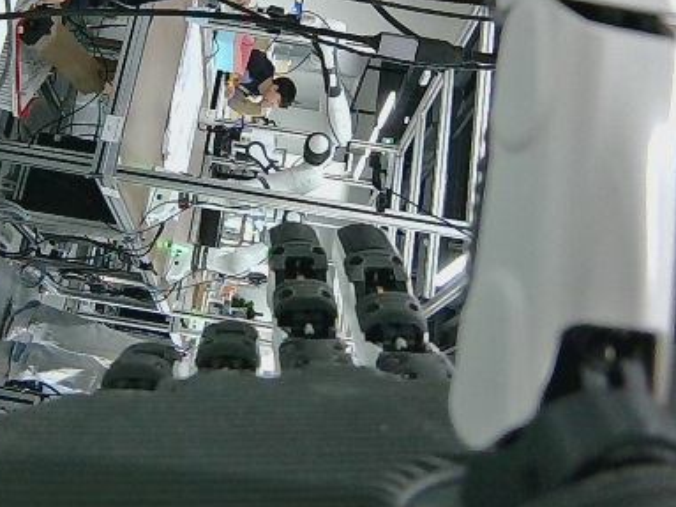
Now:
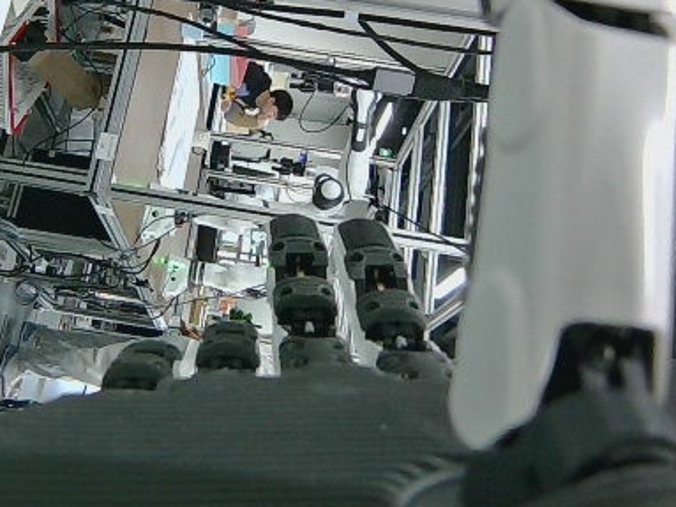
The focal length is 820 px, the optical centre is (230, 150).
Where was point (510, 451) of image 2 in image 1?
on the gripper
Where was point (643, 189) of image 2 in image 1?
on the gripper
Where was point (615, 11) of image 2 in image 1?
on the gripper
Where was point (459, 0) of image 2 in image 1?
out of view
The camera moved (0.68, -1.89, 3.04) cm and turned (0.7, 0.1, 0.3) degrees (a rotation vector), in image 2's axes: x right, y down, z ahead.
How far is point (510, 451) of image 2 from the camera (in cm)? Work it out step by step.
Same point in image 1: it moves with the camera, so can't triangulate
Depth by eye ≈ 7.0 cm
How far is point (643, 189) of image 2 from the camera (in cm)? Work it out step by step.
Same point in image 1: it moves with the camera, so can't triangulate
Depth by eye ≈ 6.9 cm
